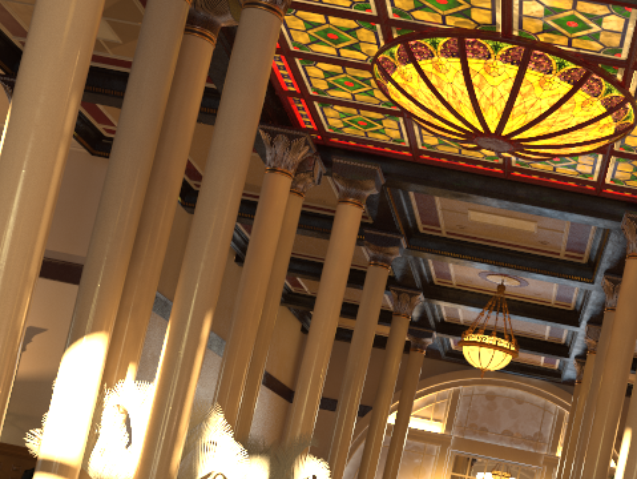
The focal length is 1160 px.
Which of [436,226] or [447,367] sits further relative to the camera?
[447,367]

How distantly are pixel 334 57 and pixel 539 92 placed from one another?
256 cm

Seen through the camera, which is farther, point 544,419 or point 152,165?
point 544,419

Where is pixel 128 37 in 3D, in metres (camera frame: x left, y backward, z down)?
(2.20, -14.57, -2.26)

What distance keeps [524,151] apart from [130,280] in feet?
15.4

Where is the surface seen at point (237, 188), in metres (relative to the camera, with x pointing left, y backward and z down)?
(0.68, -10.24, -0.41)

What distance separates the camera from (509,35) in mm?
11710

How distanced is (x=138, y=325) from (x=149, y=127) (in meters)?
1.78

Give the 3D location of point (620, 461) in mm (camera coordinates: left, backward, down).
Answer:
(-2472, -9116, 1768)

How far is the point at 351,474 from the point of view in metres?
31.0

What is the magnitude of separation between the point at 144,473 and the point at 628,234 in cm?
809

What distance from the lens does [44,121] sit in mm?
6760

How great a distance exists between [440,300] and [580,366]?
4687 mm

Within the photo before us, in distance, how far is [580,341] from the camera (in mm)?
24221

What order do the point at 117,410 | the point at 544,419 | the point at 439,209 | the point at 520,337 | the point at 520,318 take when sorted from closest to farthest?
the point at 117,410 → the point at 439,209 → the point at 520,318 → the point at 520,337 → the point at 544,419

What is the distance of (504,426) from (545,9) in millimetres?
21018

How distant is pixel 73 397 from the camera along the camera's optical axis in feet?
32.5

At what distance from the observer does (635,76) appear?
11921 mm

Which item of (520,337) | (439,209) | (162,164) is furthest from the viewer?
(520,337)

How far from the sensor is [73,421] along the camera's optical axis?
9.87 metres

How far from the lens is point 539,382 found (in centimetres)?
3064

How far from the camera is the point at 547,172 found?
1535 cm

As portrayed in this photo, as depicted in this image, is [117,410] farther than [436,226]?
No
